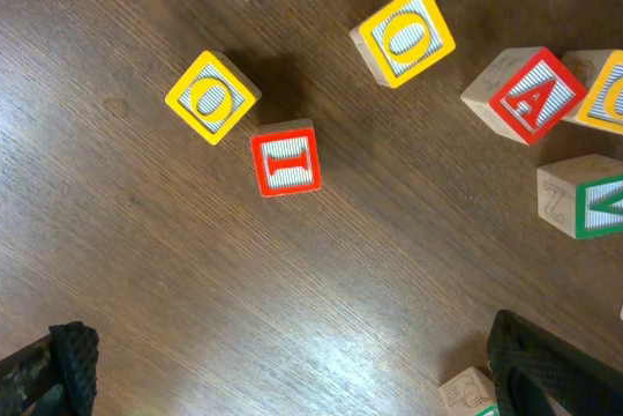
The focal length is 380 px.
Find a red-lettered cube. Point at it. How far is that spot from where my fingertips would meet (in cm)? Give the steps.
Where the fingertips would meet: at (277, 341), depth ~ 9.5 cm
Red-lettered cube: at (284, 140), depth ~ 17.1 cm
Ahead = object depth - fingertip depth = 17.1 - 9.5 = 7.6 cm
Right of the fingertips ~ 0.2 cm
Down from the fingertips ~ -6.5 cm
Total distance = sqrt(ahead**2 + right**2 + down**2) = sqrt(7.6**2 + 0.2**2 + (-6.5)**2) = 10.0 cm
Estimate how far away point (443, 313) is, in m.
0.236
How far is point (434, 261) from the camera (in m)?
0.223
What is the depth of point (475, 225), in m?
0.214
